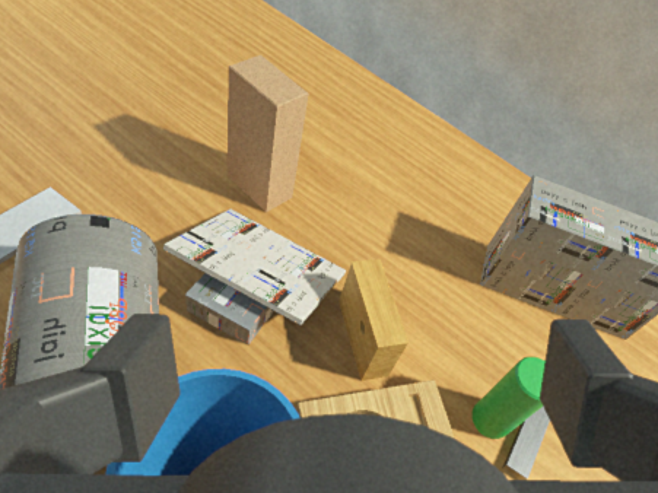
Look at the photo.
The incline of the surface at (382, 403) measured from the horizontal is 0°.
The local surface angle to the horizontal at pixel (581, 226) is 1°.
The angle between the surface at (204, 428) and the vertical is 7°.
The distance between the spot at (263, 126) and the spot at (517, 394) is 0.24 metres.
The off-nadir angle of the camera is 39°.
